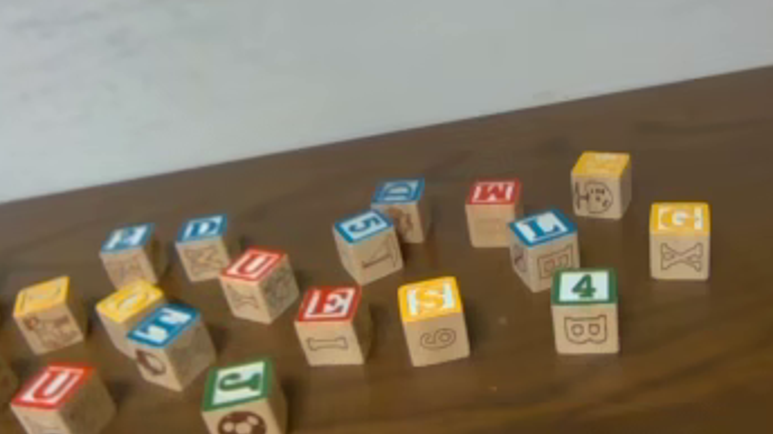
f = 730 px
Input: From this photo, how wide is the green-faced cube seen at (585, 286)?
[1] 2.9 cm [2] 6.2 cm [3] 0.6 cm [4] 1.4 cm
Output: [1]
